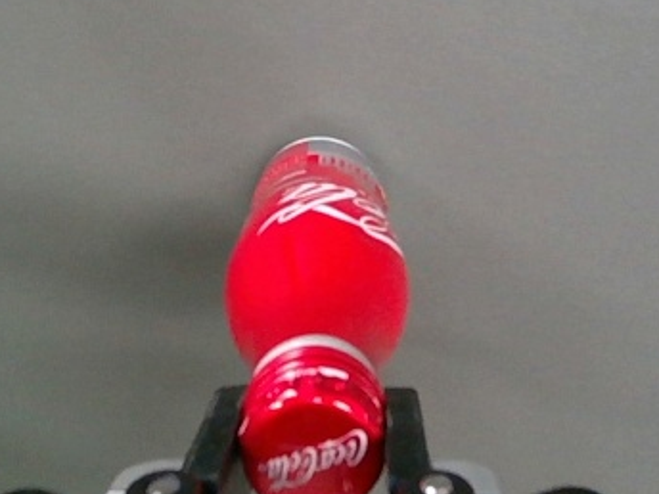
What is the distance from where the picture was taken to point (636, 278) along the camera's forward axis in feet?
1.11

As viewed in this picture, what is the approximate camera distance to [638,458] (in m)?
0.37

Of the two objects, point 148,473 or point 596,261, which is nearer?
point 148,473

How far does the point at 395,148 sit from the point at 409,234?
40 millimetres

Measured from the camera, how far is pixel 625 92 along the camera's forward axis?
0.31 meters

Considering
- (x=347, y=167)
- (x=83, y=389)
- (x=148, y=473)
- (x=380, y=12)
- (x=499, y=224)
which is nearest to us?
(x=148, y=473)

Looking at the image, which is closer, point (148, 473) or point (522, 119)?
point (148, 473)

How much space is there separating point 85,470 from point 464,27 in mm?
270

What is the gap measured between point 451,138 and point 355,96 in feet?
0.15

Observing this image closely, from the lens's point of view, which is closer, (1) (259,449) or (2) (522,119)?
(1) (259,449)

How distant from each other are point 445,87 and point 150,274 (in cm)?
15.4

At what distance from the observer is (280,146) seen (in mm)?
316

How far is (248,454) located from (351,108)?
0.666 ft

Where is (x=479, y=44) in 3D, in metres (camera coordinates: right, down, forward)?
(0.063, -0.085, 0.303)

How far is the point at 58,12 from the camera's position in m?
0.30

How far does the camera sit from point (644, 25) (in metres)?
0.30

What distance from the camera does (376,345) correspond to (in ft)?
0.57

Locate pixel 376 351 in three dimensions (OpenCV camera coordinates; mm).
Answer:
(11, 24, 174)

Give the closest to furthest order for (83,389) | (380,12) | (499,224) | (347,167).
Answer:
1. (347,167)
2. (380,12)
3. (499,224)
4. (83,389)

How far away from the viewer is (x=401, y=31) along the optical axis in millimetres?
301

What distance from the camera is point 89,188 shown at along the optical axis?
1.055 feet

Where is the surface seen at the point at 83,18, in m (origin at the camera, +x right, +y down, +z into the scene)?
(-0.101, -0.094, 0.299)

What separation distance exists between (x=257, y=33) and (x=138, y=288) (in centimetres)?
12.5
